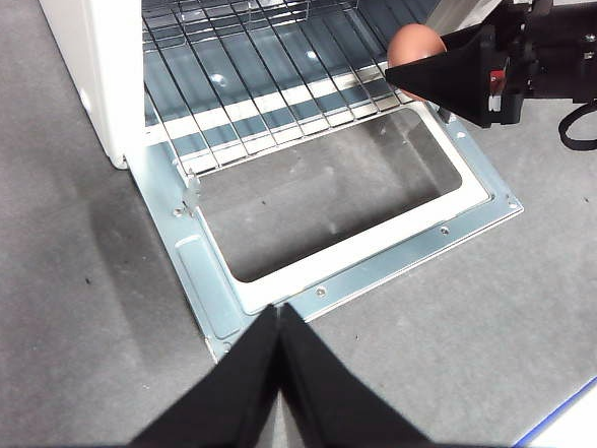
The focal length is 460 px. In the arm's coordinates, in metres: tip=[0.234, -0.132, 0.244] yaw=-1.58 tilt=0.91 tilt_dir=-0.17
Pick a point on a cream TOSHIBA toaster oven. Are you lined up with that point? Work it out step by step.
Cream TOSHIBA toaster oven: pixel (297, 183)
Spot straight below the gripper: (214, 416)
Gap right in the picture: about 0.060 m
Gap up in the picture: about 0.189 m
Picture right, in the arm's axes = (cos(yaw), sin(yaw)) = (cos(-1.58), sin(-1.58)) = (-0.009, -1.000)
Picture up, in the arm's axes = (-sin(yaw), cos(yaw)) = (1.000, -0.009)
Move = gap right * picture right + gap up * picture up = 0.060 * (-0.009, -1.000) + 0.189 * (1.000, -0.009) = (0.188, -0.062) m
New position = tip + move = (0.234, -0.132) + (0.188, -0.062) = (0.422, -0.194) m
Distance to move = sqrt(0.188^2 + (-0.062)^2) = 0.198 m
Lined up (within 0.02 m)? 0.198 >= 0.02, so no
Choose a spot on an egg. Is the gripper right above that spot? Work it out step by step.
Egg: pixel (415, 42)
Spot straight below the gripper: (214, 416)
Gap right in the picture: about 0.131 m
Gap up in the picture: about 0.259 m
Picture right, in the arm's axes = (cos(yaw), sin(yaw)) = (cos(-1.58), sin(-1.58)) = (-0.009, -1.000)
Picture up, in the arm's axes = (-sin(yaw), cos(yaw)) = (1.000, -0.009)
Move = gap right * picture right + gap up * picture up = 0.131 * (-0.009, -1.000) + 0.259 * (1.000, -0.009) = (0.258, -0.133) m
New position = tip + move = (0.234, -0.132) + (0.258, -0.133) = (0.492, -0.265) m
Distance to move = sqrt(0.258^2 + (-0.133)^2) = 0.290 m
Lined up (within 0.02 m)? 0.290 >= 0.02, so no
